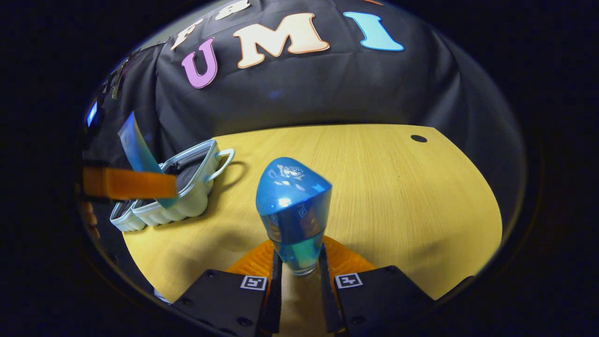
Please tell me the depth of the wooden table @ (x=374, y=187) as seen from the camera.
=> 0.25 m
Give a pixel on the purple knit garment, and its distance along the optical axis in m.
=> not in view
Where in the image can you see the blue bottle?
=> (x=294, y=210)
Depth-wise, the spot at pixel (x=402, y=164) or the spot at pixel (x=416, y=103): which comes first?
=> the spot at pixel (x=402, y=164)
